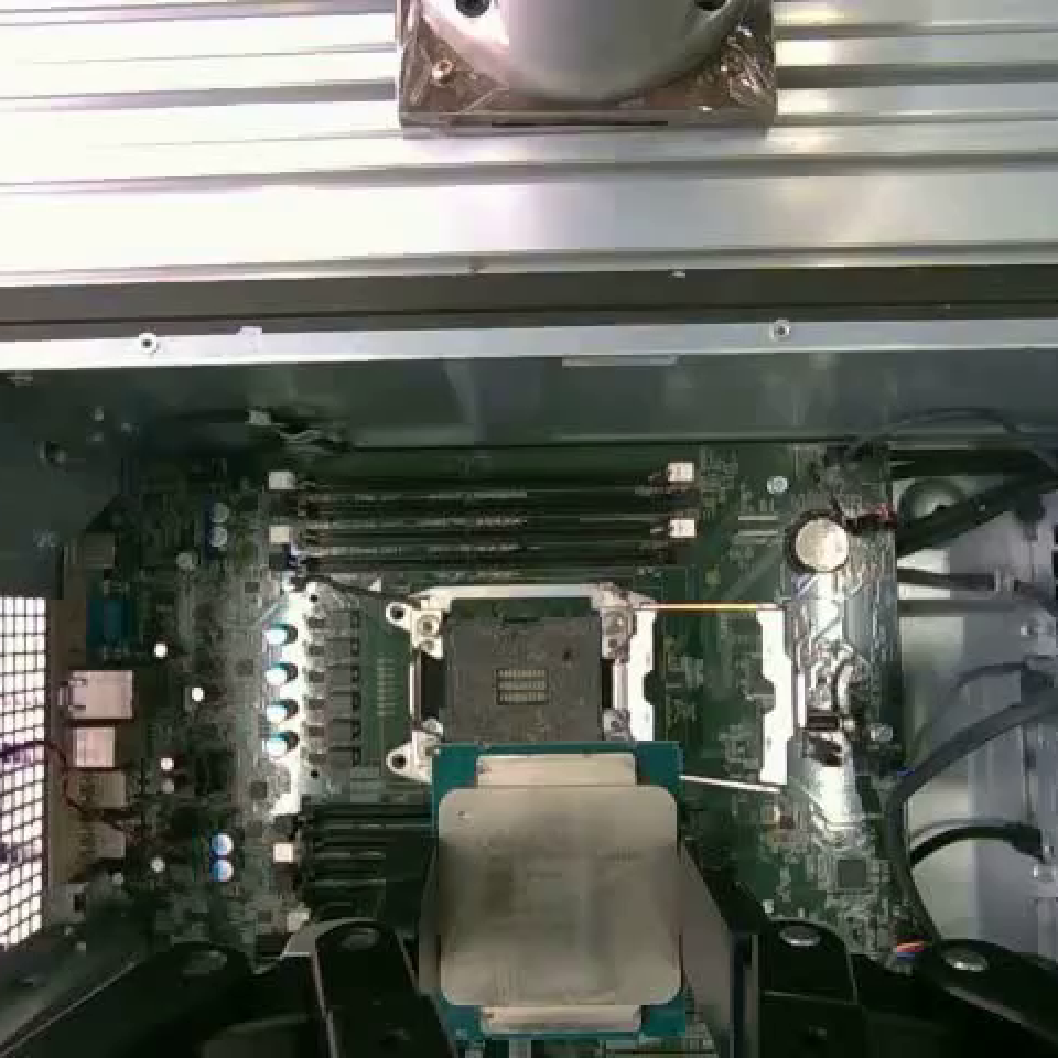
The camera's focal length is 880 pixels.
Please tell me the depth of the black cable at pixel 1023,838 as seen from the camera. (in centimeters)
32.7 cm
